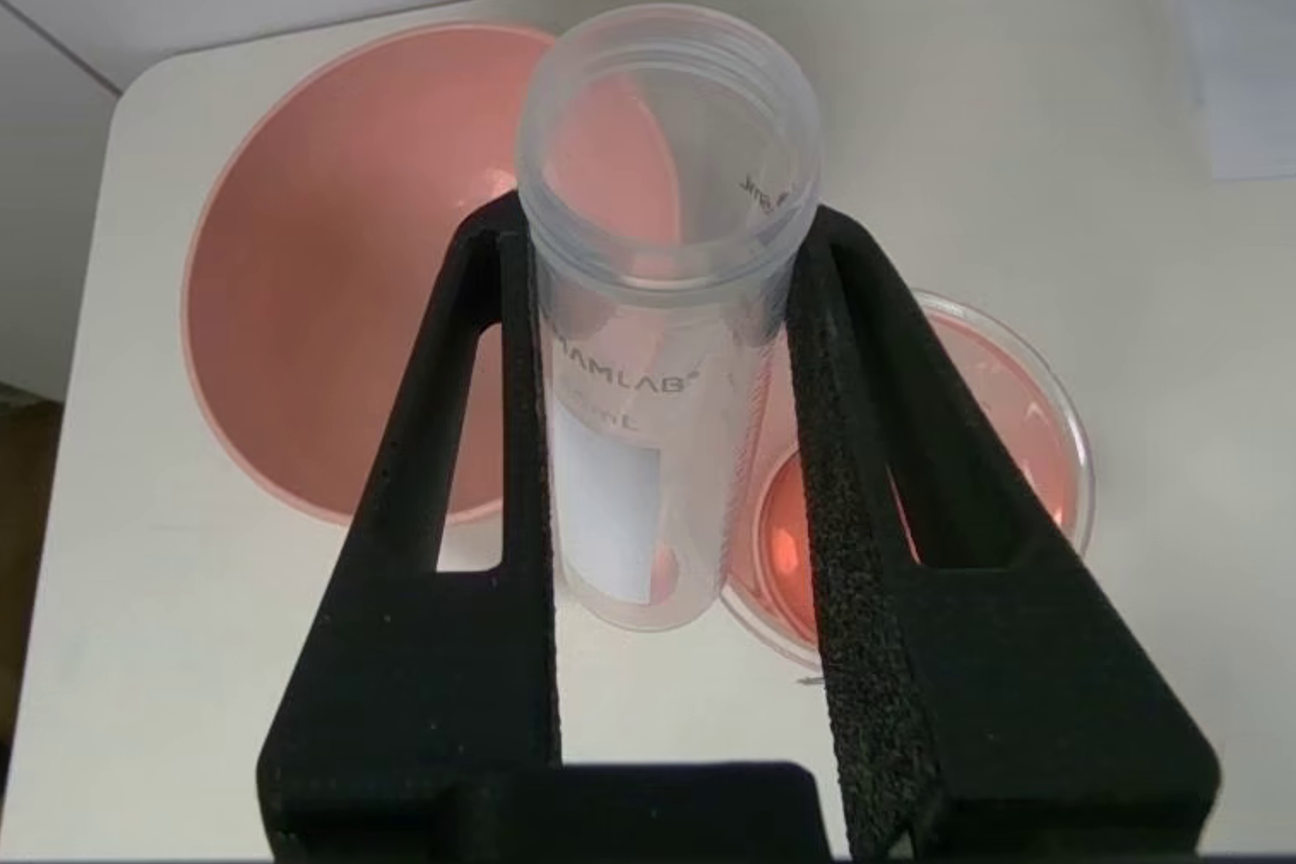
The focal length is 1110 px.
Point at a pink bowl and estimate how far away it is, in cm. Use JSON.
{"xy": [372, 159], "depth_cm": 36.1}
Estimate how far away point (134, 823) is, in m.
0.350
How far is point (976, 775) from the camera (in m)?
0.064
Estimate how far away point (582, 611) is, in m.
0.334
